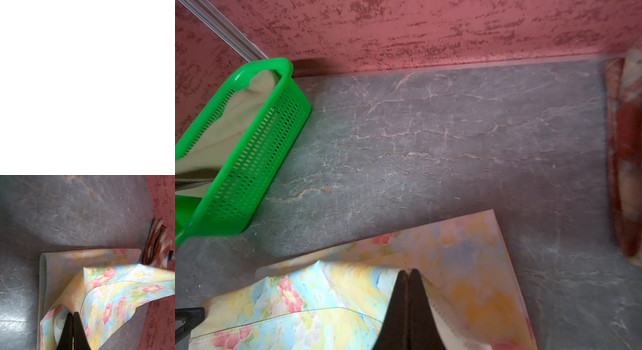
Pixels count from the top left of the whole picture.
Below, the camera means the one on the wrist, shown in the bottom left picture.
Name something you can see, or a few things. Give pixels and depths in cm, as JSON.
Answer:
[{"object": "floral skirt", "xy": [108, 290], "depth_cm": 23.5}]

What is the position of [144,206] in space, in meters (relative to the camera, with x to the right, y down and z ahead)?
(0.212, -0.200, 0.408)

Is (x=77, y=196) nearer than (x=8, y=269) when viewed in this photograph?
No

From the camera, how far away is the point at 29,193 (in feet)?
0.370

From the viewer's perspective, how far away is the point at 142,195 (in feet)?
1.235

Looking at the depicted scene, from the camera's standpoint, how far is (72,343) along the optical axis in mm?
63

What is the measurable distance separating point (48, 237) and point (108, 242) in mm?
162

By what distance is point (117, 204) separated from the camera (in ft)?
0.873

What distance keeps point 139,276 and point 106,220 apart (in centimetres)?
13.9

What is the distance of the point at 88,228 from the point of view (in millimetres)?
199

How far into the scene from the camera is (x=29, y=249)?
0.396 ft

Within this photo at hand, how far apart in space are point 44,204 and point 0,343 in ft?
0.583

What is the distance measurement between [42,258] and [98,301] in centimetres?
15.6

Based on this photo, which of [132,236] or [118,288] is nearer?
[118,288]

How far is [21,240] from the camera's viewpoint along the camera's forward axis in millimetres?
112

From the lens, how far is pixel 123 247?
324 mm

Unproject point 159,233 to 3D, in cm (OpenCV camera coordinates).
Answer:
(31.6, -12.1, 49.5)
